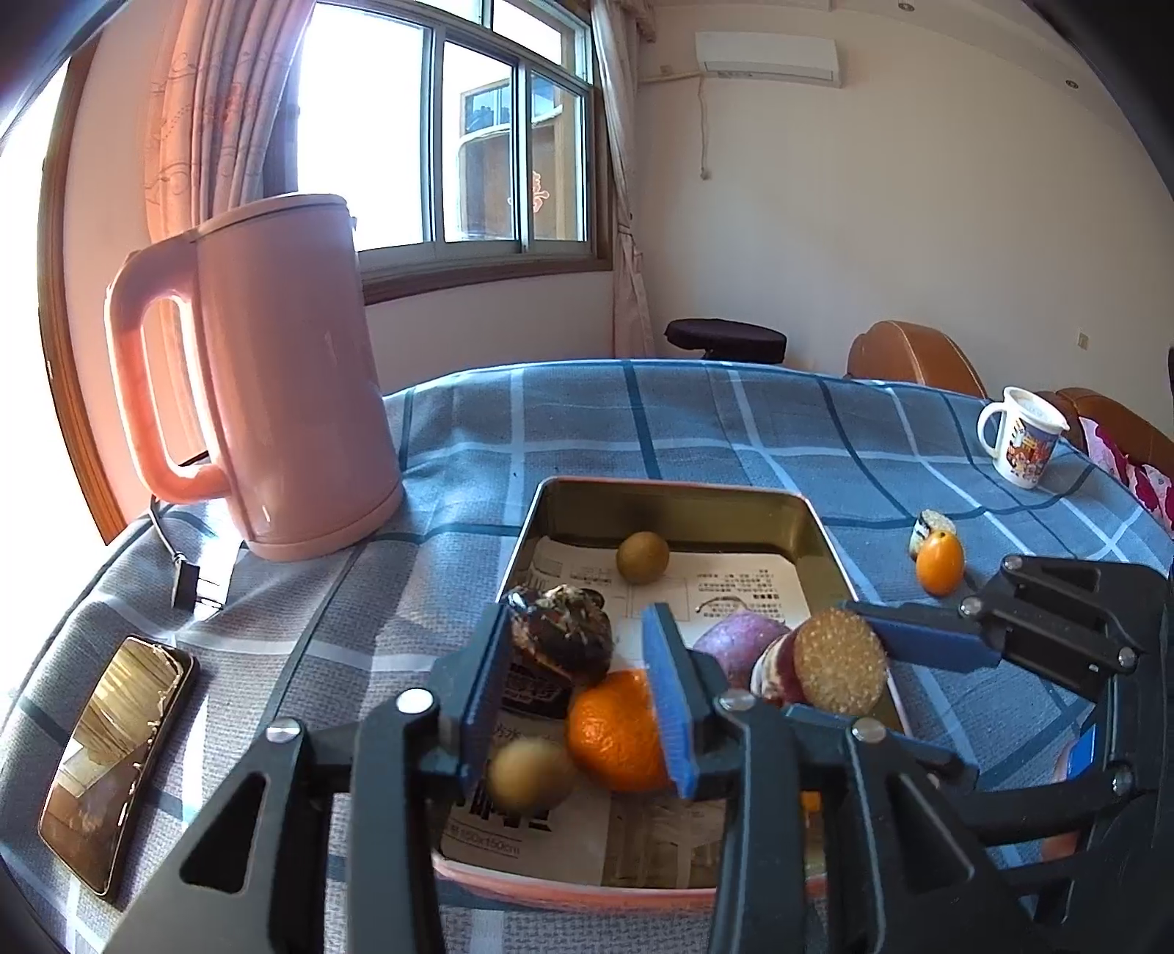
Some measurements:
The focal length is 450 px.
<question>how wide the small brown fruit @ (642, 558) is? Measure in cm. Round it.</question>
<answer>3 centimetres.</answer>
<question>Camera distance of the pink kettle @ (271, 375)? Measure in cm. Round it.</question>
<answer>21 centimetres.</answer>
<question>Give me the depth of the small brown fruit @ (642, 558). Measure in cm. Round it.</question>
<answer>22 centimetres.</answer>
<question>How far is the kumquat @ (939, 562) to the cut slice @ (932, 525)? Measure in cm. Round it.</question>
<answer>4 centimetres.</answer>
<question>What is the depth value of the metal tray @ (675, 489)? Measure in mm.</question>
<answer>234 millimetres.</answer>
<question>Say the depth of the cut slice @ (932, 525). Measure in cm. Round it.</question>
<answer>23 centimetres.</answer>
